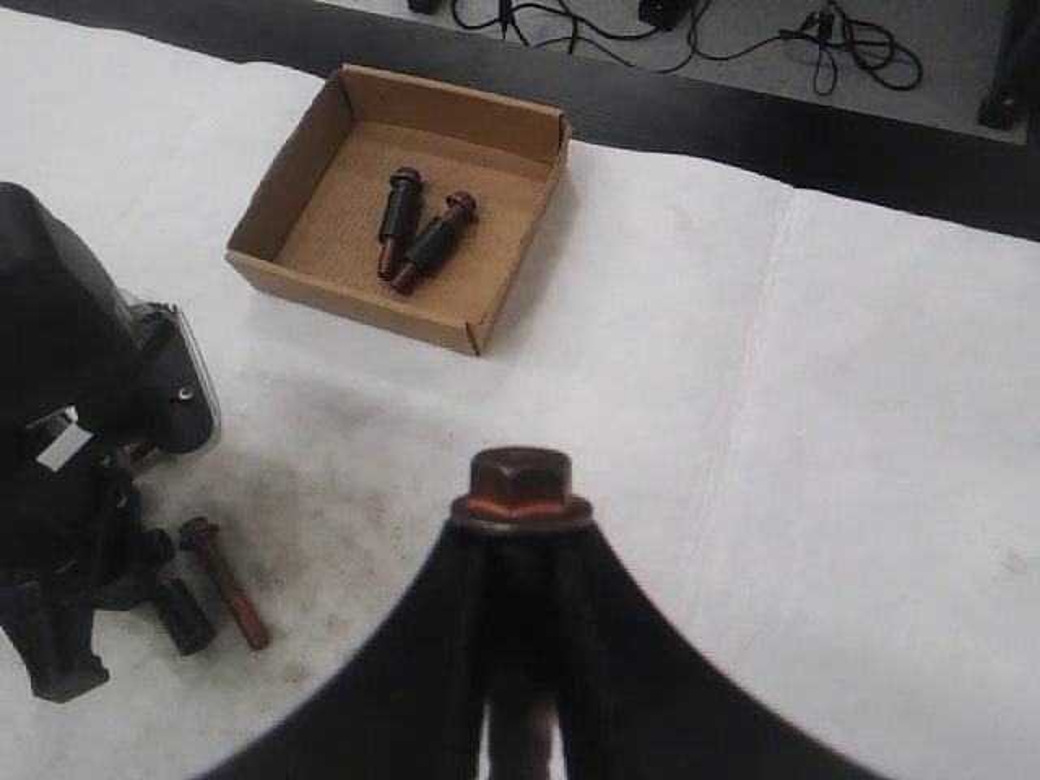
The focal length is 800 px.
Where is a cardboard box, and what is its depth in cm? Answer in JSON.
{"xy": [304, 242], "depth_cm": 50.0}
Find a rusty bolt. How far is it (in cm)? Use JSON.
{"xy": [522, 494], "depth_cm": 11.2}
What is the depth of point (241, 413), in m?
0.453
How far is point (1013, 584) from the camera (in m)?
0.377
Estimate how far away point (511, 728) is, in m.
0.115
